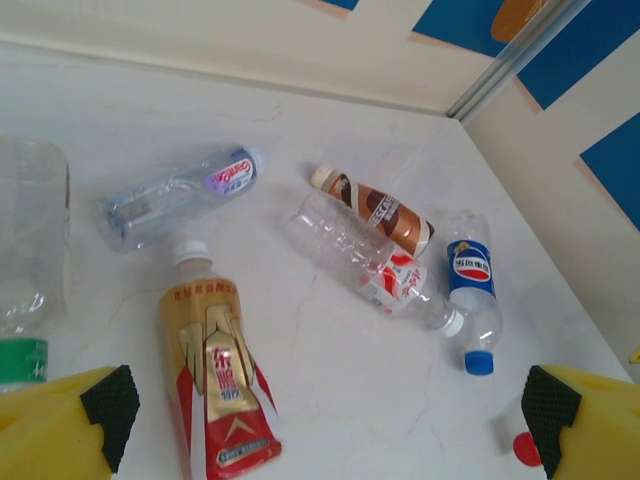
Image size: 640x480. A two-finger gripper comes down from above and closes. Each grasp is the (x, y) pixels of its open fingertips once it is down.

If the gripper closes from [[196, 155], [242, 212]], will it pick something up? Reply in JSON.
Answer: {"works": true}

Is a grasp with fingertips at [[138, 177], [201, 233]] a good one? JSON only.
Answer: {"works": true}

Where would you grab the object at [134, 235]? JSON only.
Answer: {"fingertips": [[171, 164], [229, 224]]}

